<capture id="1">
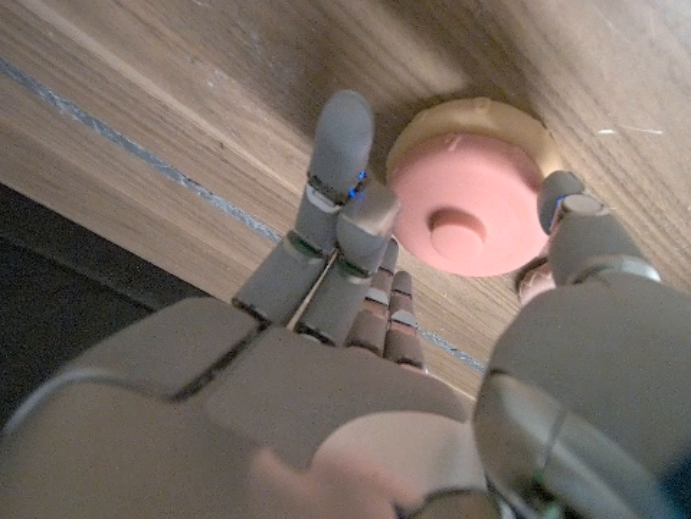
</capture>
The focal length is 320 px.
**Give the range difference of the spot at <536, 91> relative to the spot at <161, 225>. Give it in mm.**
Close to -257 mm.

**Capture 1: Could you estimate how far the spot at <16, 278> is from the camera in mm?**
That's 436 mm.

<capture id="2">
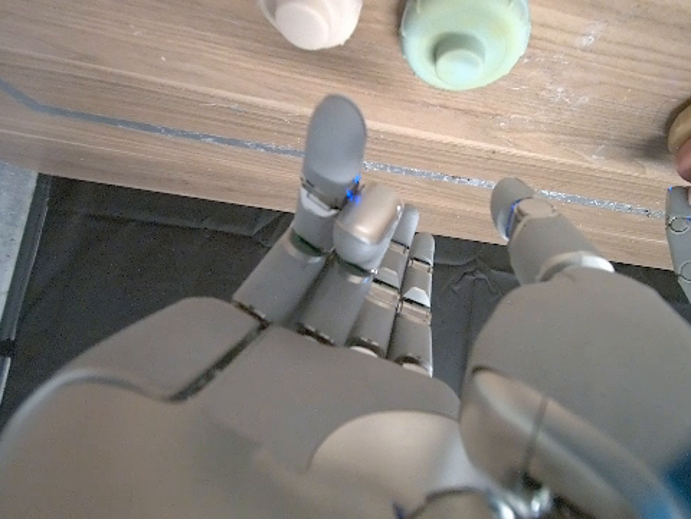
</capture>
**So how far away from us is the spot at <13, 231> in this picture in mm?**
Depth: 616 mm.

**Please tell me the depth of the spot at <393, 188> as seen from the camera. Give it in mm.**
Depth: 408 mm.

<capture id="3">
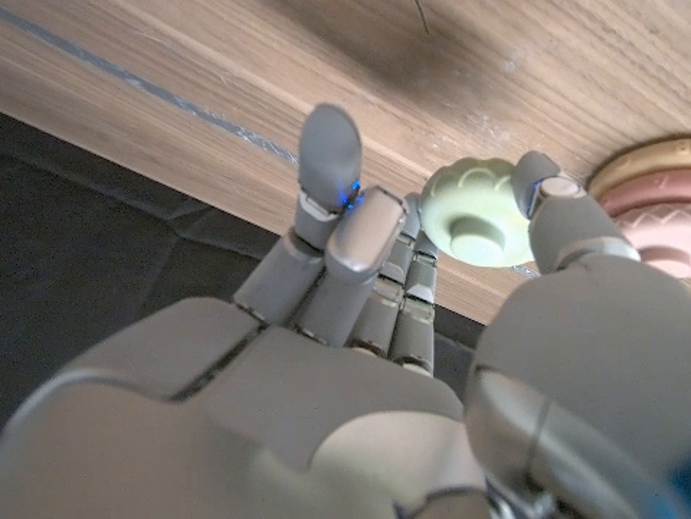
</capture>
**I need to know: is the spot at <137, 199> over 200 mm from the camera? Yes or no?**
Yes

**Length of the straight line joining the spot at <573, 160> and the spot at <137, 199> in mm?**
~598 mm

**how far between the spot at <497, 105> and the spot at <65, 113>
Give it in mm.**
About 523 mm, straight-line.

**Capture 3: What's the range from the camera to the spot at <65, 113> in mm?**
Close to 467 mm.

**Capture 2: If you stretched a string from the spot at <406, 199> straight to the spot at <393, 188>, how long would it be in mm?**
It's about 41 mm.

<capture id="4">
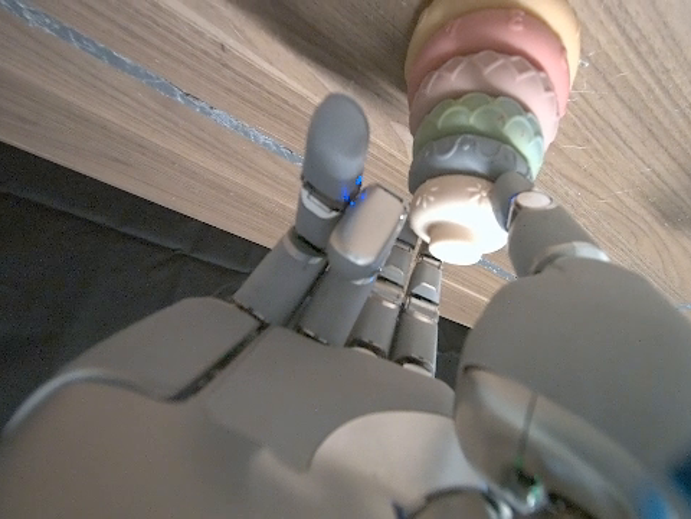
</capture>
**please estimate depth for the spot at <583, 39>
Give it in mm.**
Roughly 151 mm from the viewpoint.

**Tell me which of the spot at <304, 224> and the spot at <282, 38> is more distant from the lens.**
The spot at <282, 38> is the more distant one.

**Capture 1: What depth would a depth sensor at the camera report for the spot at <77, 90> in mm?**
The spot at <77, 90> sits about 255 mm away.

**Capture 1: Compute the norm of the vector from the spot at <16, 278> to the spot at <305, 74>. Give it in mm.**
Somewhere around 460 mm.

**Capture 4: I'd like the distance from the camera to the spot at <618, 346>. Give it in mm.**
The spot at <618, 346> sits about 45 mm away.

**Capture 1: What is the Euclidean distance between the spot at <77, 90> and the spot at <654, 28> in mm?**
Roughly 328 mm in a straight line.

